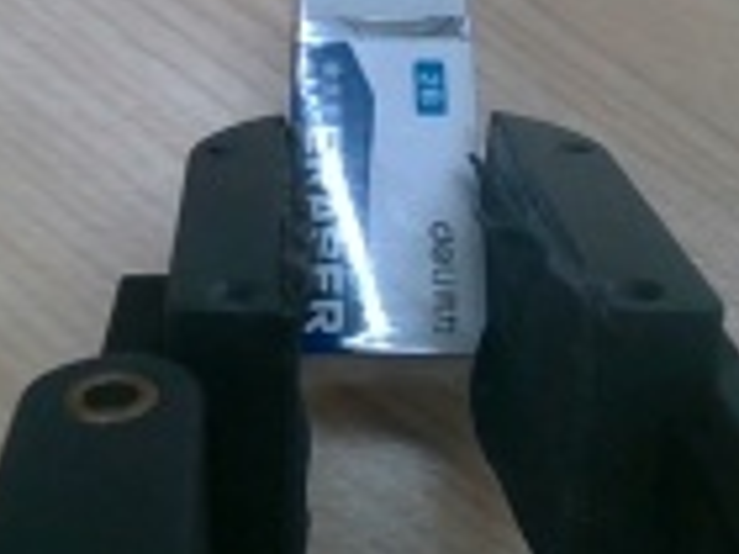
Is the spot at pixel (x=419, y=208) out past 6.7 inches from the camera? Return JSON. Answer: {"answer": false}
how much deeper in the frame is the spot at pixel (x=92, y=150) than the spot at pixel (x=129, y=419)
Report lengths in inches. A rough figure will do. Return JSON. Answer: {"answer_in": 2}
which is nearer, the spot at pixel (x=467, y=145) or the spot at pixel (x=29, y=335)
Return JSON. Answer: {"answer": "spot at pixel (x=467, y=145)"}
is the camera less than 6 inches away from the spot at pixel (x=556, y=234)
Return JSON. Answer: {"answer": true}
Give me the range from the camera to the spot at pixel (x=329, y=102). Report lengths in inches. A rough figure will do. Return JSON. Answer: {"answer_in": 4}
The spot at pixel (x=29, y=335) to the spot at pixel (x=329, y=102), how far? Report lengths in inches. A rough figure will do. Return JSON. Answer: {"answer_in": 2}
